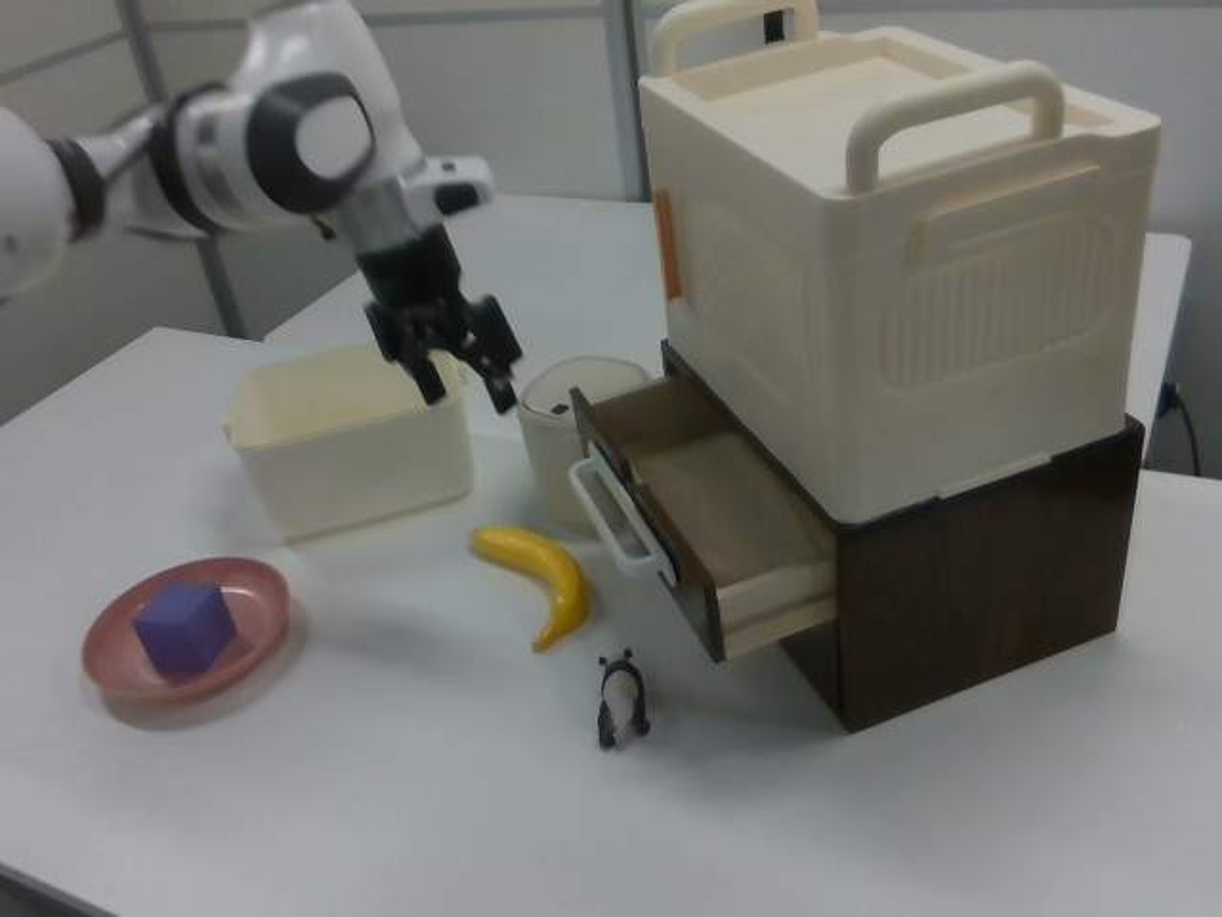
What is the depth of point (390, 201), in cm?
86.3
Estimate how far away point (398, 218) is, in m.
0.871
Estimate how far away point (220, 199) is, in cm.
78.1
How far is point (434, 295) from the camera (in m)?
0.912
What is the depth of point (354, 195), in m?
0.857
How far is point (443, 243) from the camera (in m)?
0.912
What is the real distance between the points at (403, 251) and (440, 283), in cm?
3.8
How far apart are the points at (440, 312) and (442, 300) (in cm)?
1.2
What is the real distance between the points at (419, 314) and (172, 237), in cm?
19.6
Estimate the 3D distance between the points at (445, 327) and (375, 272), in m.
0.072
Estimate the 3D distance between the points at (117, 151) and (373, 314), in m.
0.253
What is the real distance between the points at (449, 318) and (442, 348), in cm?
4.1
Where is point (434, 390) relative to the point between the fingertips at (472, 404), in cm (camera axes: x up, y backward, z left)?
1.3, -2.3, 3.6
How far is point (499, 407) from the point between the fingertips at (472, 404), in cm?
5.1
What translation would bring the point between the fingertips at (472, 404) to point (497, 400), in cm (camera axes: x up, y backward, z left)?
0.1, 4.6, -2.6
